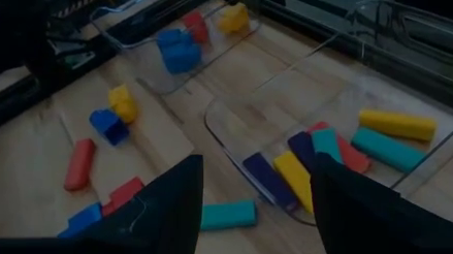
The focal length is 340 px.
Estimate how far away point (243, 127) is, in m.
0.441
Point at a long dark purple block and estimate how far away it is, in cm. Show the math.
Location: (255, 164)
Edge pixels: (250, 157), (294, 207)
Size in the image = √((294 - 250)² + (207 - 157)²) = 67 px
True size ≈ 7.5 cm
Depth = focal length · true size / size in the image = 340 · 7.5 / 67 = 38.1 cm
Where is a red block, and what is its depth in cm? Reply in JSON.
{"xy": [75, 182], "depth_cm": 43.1}
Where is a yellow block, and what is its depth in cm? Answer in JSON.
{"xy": [392, 124], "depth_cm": 36.1}
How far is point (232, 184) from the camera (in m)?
0.388
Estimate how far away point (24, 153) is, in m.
0.517
